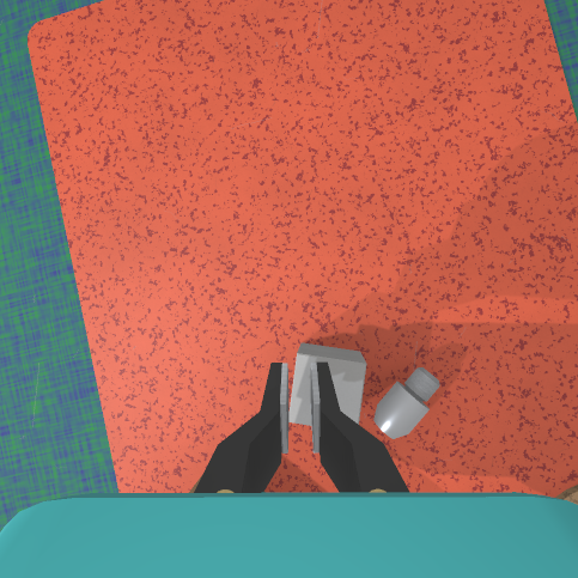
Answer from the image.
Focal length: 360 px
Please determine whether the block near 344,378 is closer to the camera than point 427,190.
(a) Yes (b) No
(a)
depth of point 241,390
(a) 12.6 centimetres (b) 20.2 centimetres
(b)
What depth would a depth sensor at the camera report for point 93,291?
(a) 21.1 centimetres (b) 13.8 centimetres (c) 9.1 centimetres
(a)
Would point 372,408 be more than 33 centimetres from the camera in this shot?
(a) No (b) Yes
(a)
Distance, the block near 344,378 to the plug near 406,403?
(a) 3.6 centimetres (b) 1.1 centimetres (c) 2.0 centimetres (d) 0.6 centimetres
(a)
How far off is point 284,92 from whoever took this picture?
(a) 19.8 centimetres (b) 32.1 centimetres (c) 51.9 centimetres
(a)
